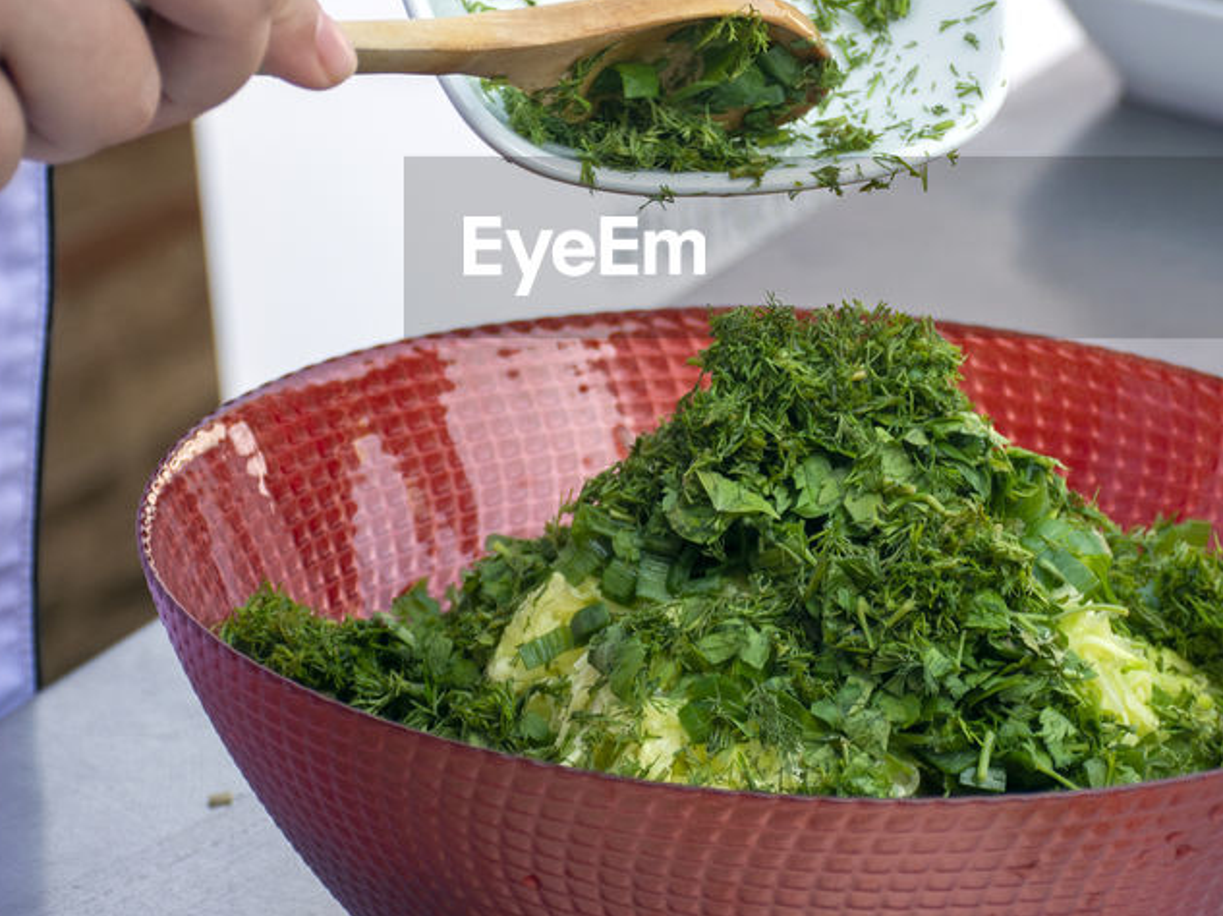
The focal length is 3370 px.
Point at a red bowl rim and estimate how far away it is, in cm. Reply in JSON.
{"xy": [808, 799], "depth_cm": 64.7}
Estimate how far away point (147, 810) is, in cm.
80.2
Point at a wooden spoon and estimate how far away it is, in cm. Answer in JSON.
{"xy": [565, 33], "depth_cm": 77.6}
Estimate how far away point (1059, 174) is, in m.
1.169
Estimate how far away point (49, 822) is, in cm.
79.6
